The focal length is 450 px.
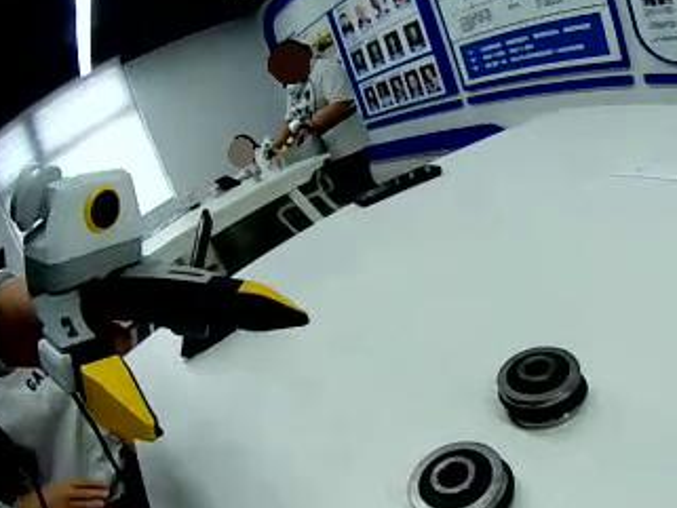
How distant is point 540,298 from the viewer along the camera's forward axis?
0.914 feet

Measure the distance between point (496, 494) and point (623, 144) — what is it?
0.623 meters

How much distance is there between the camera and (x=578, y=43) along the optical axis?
76.00 inches

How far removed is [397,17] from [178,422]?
3.223m

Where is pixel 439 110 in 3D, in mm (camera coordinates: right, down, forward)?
(661, -1052, 3057)

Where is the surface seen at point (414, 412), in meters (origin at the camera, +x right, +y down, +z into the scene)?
(0.040, 0.086, 0.229)

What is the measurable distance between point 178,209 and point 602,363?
4277 millimetres

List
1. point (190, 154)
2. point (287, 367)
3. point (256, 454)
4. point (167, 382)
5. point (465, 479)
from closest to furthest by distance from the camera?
point (465, 479) < point (256, 454) < point (287, 367) < point (167, 382) < point (190, 154)

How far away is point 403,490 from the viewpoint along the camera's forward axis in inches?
7.12

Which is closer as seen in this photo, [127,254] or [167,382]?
[127,254]

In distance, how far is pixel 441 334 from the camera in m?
0.288

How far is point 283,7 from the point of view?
4016 mm

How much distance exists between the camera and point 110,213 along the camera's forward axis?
0.803ft

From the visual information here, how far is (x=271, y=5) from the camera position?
13.692 ft

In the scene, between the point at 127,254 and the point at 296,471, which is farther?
the point at 127,254

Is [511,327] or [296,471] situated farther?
[511,327]

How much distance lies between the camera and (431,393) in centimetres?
23.7

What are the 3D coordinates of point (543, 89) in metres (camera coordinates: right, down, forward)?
(1.084, -1.006, 2.269)

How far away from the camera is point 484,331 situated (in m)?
0.269

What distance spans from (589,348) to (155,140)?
183.34 inches

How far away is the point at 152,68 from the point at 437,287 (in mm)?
4807

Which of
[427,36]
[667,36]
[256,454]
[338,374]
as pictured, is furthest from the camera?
[427,36]

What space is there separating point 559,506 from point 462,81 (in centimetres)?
297.8
